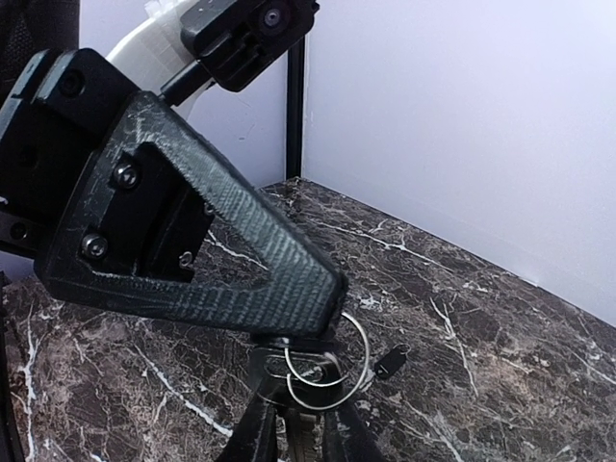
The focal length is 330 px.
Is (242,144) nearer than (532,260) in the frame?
No

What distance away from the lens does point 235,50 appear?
0.352 feet

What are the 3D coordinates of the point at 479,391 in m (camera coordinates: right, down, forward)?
(0.205, 0.180, 0.305)

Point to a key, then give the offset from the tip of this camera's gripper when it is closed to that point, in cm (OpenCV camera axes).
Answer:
(300,366), offset (0.0, -2.1, -2.2)

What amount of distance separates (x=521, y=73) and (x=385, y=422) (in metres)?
0.530

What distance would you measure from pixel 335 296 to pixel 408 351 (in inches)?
13.52

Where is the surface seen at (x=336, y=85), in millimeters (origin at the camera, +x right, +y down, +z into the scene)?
(84, -327, 685)

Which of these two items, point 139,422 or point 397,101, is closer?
point 139,422

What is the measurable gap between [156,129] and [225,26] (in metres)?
0.050

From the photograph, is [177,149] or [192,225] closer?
[177,149]

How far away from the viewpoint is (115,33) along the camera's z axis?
1.440ft

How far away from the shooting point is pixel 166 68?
0.110m

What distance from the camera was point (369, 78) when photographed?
0.619m

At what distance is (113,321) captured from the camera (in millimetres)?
379

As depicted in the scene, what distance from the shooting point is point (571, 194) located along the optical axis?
40.2cm

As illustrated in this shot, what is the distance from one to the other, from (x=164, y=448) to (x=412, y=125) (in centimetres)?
63.3

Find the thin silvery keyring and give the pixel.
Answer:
[339, 377]

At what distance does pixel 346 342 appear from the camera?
1.233ft

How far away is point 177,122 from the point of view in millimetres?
80
